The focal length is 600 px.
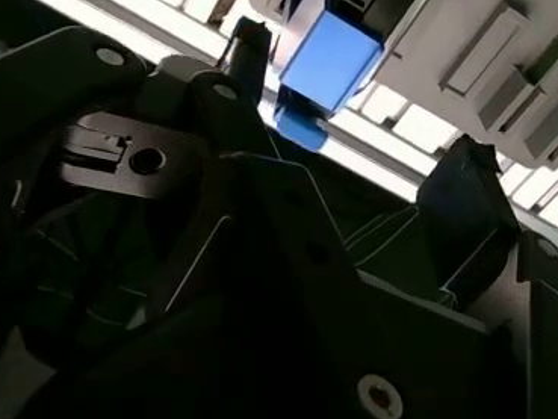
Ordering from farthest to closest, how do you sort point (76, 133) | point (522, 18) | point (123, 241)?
point (123, 241), point (522, 18), point (76, 133)

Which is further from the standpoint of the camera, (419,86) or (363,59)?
(419,86)

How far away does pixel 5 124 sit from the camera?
81mm

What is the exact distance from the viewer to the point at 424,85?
0.333 meters

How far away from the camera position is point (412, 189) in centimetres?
38.4

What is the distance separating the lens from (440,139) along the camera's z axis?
1.190ft

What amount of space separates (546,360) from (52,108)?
7.8 cm

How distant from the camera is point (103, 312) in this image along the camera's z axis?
162.4cm

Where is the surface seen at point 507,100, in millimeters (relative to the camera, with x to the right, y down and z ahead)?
(125, -59, 317)

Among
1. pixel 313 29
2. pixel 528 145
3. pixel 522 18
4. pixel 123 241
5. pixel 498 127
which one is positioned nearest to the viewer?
pixel 313 29

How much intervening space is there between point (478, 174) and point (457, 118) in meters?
0.224

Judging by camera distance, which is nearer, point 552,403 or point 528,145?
point 552,403

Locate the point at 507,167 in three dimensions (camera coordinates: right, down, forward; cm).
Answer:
(14.5, -2.7, 37.2)

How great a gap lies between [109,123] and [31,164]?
0.017m

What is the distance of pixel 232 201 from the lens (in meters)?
0.091

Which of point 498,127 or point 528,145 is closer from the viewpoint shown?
point 498,127

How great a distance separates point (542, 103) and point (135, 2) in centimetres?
23.1

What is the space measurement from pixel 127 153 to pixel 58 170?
0.037ft

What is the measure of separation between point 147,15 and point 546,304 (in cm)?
29.0

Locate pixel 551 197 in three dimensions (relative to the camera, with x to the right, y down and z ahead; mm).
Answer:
(179, -8, 383)

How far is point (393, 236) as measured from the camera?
4.821ft

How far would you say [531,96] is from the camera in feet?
1.029

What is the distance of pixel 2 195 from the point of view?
72 millimetres
